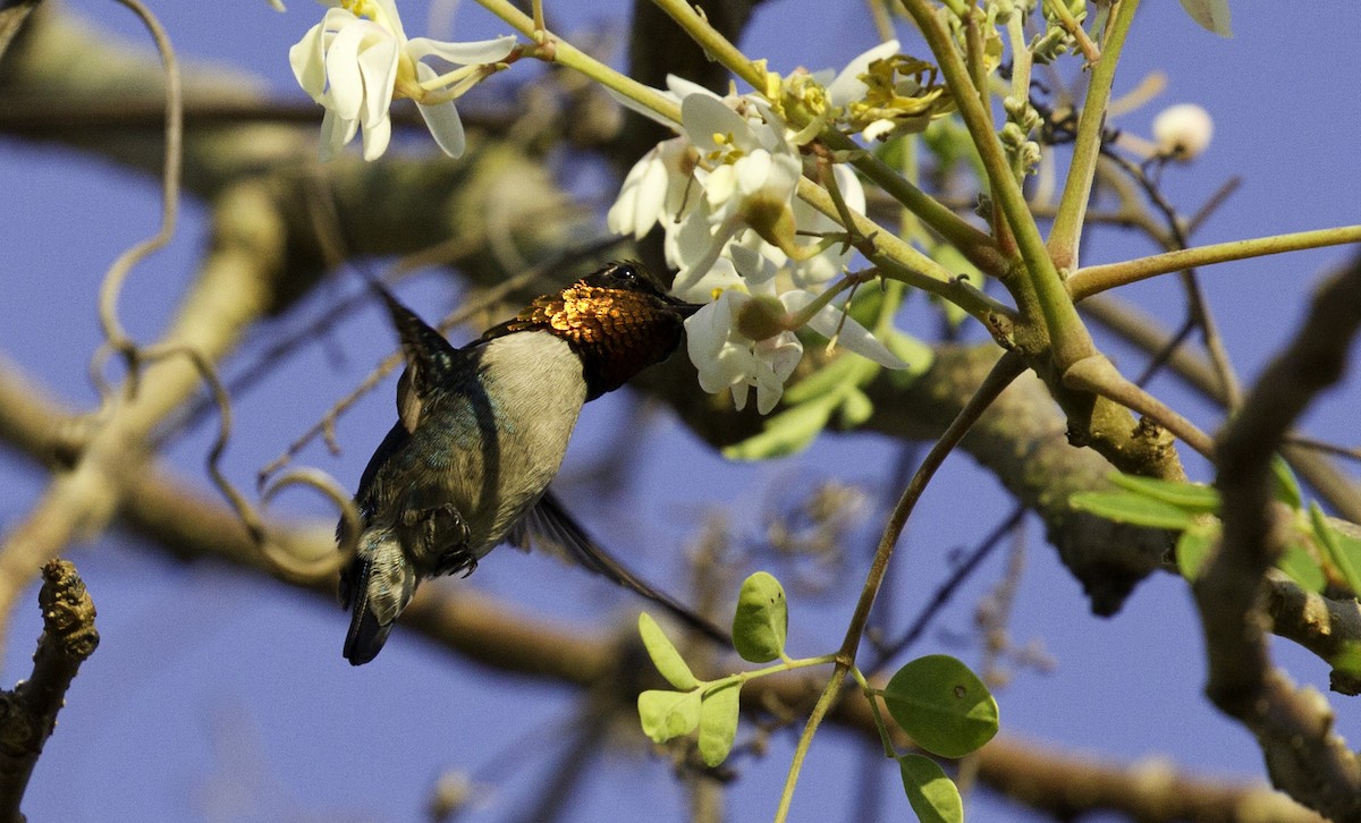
I wonder if pixel (x=402, y=531) is further away from the camera than the flower cluster at (x=757, y=222). (yes/no)

Yes.

What's nearer the camera in this picture, pixel (x=366, y=110) or pixel (x=558, y=420)?

Pixel (x=366, y=110) is closer.

What's the depth to pixel (x=1031, y=263), in millimeters?

Looks like 220 millimeters.

how far is pixel (x=366, y=110) from the flower cluster at (x=757, y=222) in real life
(in millimeters)

~41 millimeters

How distant is pixel (x=558, y=420) from pixel (x=402, y=531), in millimeters?

Around 25 millimeters.

